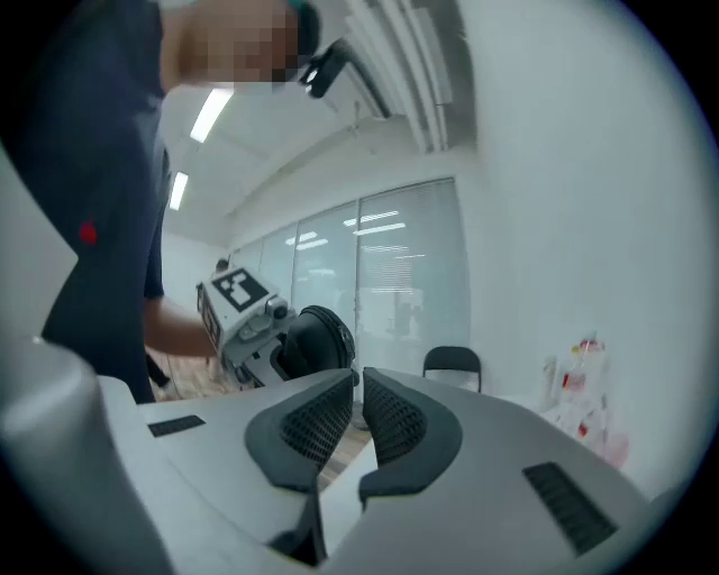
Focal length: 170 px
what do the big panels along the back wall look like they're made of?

they look like glass, since they're reflecting the ceiling lights.

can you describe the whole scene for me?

a gripper with two dark, textured fingers points into a bright white room with shiny panels along the back wall. a person in dark clothes stands on the left, near a light-colored device with a black and white square marker on it. there's a dark chair toward the back and some bottles or packages off to the right.

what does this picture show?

it's a fisheye view past a gripper's dark fingers into a white room, with a person in dark clothing and another marker-covered device on the left.

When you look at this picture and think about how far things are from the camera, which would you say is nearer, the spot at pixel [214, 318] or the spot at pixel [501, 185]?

spot at pixel [214, 318]

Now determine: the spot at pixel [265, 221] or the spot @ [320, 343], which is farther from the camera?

spot at pixel [265, 221]

